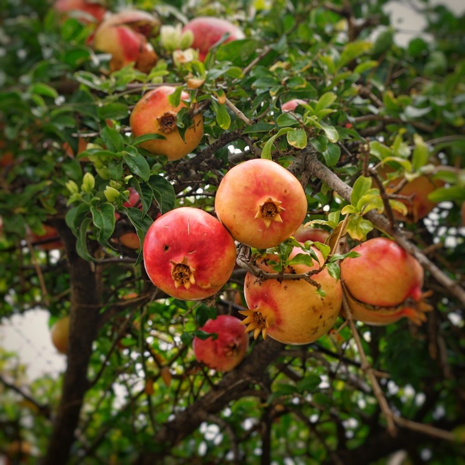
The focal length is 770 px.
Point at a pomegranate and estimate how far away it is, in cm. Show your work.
Pixel: (292, 303)
Edges: (239, 312), (341, 298)
Apparent span = sqrt((341 - 239)^2 + (312 - 298)^2) = 103 px
True span ≈ 9.3 cm
Distance from the camera = focal length * true span / apparent span = 770 * 9.3 / 103 = 69.5 cm
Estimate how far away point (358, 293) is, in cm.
70.4
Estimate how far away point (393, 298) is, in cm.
69.3
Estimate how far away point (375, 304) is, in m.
0.700
